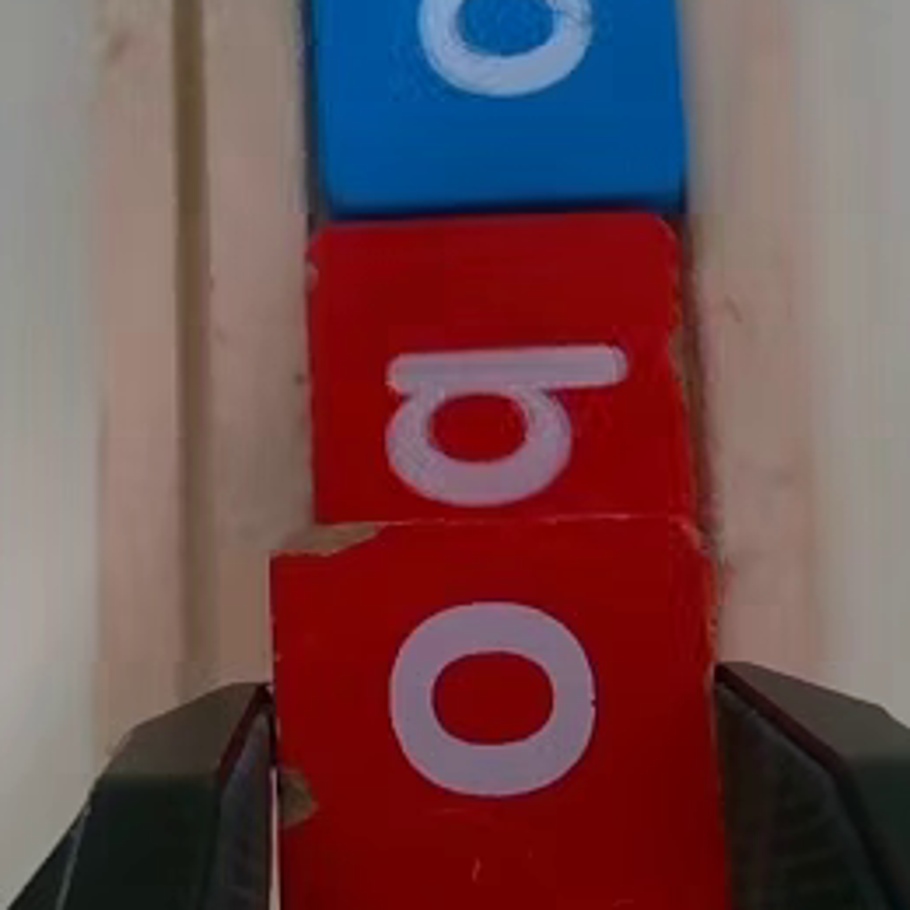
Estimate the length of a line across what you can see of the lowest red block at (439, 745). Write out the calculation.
True size ≈ 3.0 cm
Opposite edges: (281, 754), (711, 730)
Apparent size = √((711 - 281)² + (754 - 730)²) = 431 px
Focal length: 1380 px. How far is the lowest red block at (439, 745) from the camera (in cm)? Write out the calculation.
Distance = focal length · true size / apparent size = 1380 · 3.0 / 431 = 9.6 cm
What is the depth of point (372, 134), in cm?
11.9
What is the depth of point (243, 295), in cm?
12.3
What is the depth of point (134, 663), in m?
0.120
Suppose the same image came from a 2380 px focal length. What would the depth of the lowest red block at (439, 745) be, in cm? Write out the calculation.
Distance = focal length · true size / apparent size = 2380 · 3.0 / 431 = 16.6 cm
